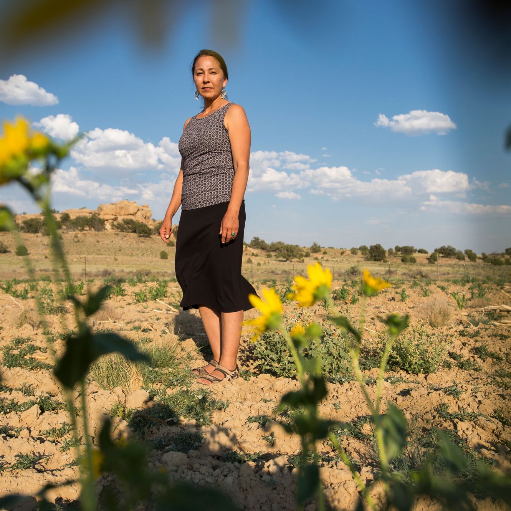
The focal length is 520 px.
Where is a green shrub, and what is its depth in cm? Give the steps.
Position in the image: (285, 365)
Edges: (253, 353), (377, 364)
Size in the image = √((377 − 253)² + (364 − 353)²) = 124 px
True size ≈ 69.1 cm
Distance from the camera = focal length × true size / size in the image = 520 × 69.1 / 124 = 289.8 cm
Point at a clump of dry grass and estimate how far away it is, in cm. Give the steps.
Position in the image: (137, 371)
Edges: (93, 378), (181, 352)
Size in the image = √((181 − 93)² + (378 − 352)²) = 92 px
True size ≈ 47.3 cm
Distance from the camera = focal length × true size / size in the image = 520 × 47.3 / 92 = 267.3 cm
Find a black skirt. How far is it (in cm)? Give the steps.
Position in the image: (210, 261)
Edges: (200, 208), (220, 311)
Size in the image = √((220 − 200)² + (311 − 208)²) = 105 px
True size ≈ 52.5 cm
Distance from the camera = focal length × true size / size in the image = 520 × 52.5 / 105 = 260.0 cm
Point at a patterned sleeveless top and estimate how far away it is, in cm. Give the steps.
Position in the image: (206, 160)
Edges: (203, 206), (210, 112)
Size in the image = √((210 − 203)² + (206 − 112)²) = 94 px
True size ≈ 46.5 cm
Distance from the camera = focal length × true size / size in the image = 520 × 46.5 / 94 = 257.2 cm
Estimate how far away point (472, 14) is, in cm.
76.8
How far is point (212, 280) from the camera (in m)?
2.605
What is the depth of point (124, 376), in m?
2.600
